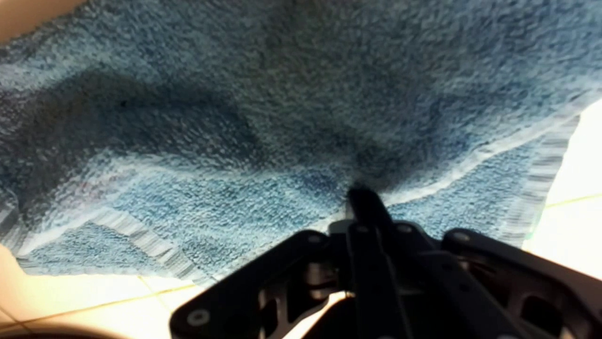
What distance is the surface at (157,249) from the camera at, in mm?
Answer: That's 187 millimeters.
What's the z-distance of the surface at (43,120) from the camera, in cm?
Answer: Close to 15 centimeters.
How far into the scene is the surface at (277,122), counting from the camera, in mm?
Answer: Estimated at 147 millimeters.
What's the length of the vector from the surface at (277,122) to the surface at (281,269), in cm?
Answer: It's about 7 centimeters.
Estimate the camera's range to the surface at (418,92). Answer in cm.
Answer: The depth is 14 centimeters.
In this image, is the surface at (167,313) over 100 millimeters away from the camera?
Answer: yes
